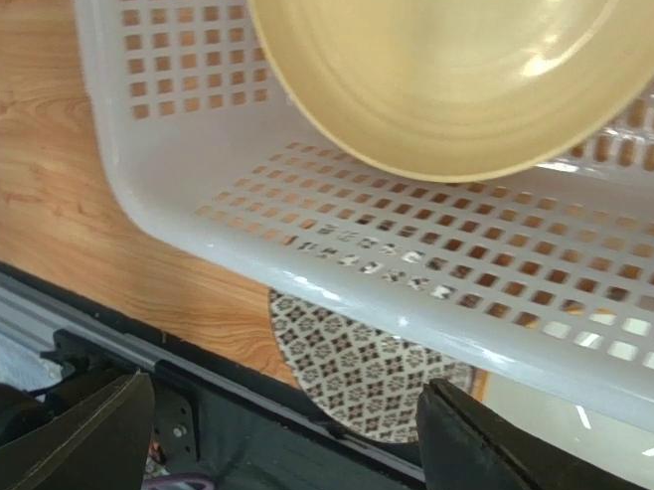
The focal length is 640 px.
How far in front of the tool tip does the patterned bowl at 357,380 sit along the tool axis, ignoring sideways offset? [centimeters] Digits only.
9.4
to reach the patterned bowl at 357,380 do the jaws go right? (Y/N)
Y
